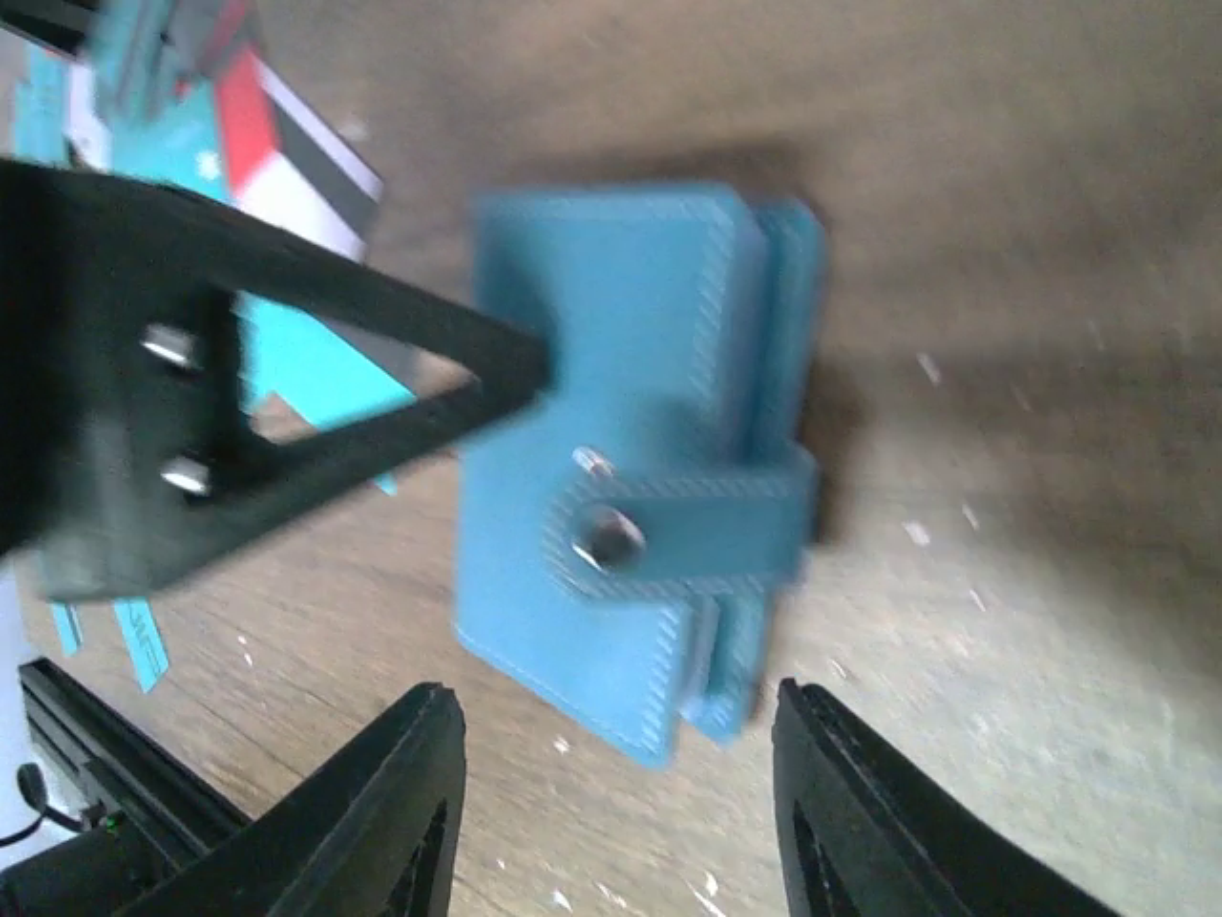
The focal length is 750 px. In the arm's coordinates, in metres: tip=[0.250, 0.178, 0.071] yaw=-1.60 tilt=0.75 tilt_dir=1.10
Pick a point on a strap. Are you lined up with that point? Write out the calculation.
Strap: pixel (718, 530)
Going straight down, the gripper lands at: (820, 609)
Gap right in the picture ~ -0.007 m
Gap up in the picture ~ 0.019 m
Picture right, in the arm's axes = (cos(yaw), sin(yaw)) = (cos(-1.60), sin(-1.60)) = (-0.029, -1.000)
Picture up, in the arm's axes = (-sin(yaw), cos(yaw)) = (1.000, -0.029)
Move = gap right * picture right + gap up * picture up = -0.007 * (-0.029, -1.000) + 0.019 * (1.000, -0.029) = (0.019, 0.006) m
New position = tip + move = (0.250, 0.178) + (0.019, 0.006) = (0.269, 0.184) m
Length of the move = sqrt(0.019**2 + 0.006**2) = 0.01992 m
Lined up (within 0.02 m)? 0.01992 < 0.02, so yes
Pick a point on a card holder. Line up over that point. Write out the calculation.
Card holder: pixel (634, 520)
Going straight down, the gripper lands at: (820, 609)
Gap right in the picture ~ -0.015 m
Gap up in the picture ~ 0.021 m
Picture right, in the arm's axes = (cos(yaw), sin(yaw)) = (cos(-1.60), sin(-1.60)) = (-0.029, -1.000)
Picture up, in the arm's axes = (-sin(yaw), cos(yaw)) = (1.000, -0.029)
Move = gap right * picture right + gap up * picture up = -0.015 * (-0.029, -1.000) + 0.021 * (1.000, -0.029) = (0.021, 0.014) m
New position = tip + move = (0.250, 0.178) + (0.021, 0.014) = (0.271, 0.192) m
Length of the move = sqrt(0.021**2 + 0.014**2) = 0.025 m
Lined up before the move (within 0.02 m)? 0.025 >= 0.02, so no
